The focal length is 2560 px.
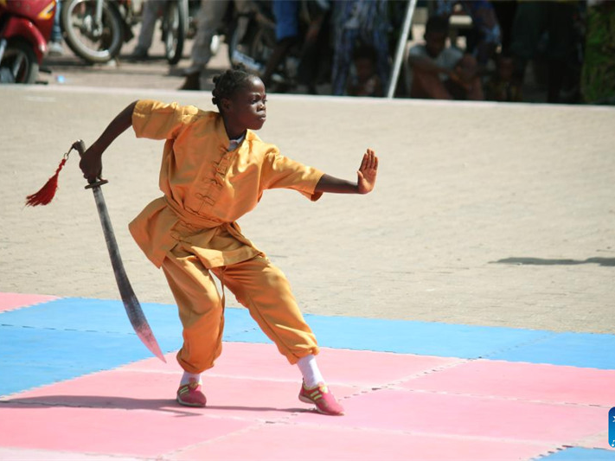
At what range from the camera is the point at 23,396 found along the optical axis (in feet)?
33.7

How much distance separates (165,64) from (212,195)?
2901cm

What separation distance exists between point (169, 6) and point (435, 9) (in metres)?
7.76

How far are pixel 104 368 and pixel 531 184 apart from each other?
9.98 m

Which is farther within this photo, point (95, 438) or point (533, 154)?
point (533, 154)

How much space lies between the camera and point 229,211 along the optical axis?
9868mm

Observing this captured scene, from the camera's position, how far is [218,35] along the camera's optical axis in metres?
36.0

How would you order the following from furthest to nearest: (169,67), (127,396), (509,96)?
(169,67)
(509,96)
(127,396)

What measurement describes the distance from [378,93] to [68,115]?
504 centimetres

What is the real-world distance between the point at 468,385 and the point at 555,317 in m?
2.65

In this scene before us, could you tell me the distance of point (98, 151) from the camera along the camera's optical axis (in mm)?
9992

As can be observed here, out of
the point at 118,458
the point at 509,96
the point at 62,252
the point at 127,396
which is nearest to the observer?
the point at 118,458

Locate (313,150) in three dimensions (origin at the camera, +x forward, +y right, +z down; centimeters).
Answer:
(2307, 5, -73)

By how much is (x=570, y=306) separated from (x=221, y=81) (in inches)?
174

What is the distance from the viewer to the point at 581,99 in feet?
97.9

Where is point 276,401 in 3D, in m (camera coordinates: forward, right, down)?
(10.23, -0.12, 0.69)

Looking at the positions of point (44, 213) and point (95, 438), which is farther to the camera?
point (44, 213)

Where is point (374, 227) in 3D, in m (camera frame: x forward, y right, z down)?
(17.85, 0.47, -0.02)

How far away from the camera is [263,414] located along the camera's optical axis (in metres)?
9.81

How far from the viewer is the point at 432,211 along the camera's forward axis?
1886cm

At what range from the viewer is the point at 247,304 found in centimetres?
1002

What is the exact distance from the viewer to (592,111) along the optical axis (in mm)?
27535

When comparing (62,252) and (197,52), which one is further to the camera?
(197,52)
